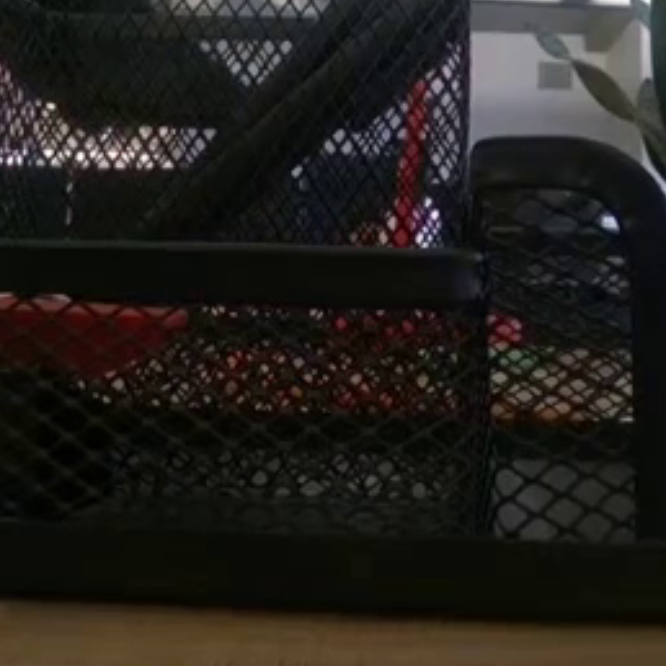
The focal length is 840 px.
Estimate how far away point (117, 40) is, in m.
0.348
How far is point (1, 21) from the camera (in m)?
0.281
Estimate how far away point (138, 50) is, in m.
0.348
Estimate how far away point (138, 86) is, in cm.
34.3
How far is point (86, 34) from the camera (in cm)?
32.7
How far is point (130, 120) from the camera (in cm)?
38.5
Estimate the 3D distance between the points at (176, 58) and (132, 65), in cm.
1.8
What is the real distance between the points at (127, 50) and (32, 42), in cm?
5.5
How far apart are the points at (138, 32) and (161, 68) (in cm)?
1.8
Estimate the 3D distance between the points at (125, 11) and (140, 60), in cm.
2.1
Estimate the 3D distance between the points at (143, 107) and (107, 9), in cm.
5.6
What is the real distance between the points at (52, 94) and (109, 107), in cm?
5.4
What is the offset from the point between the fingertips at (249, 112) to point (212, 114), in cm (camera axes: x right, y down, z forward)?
-1.8, 0.0, 0.6
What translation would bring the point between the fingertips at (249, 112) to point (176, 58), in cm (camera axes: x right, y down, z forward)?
-2.5, -1.9, -2.5
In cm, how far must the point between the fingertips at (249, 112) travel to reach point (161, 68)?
4.4
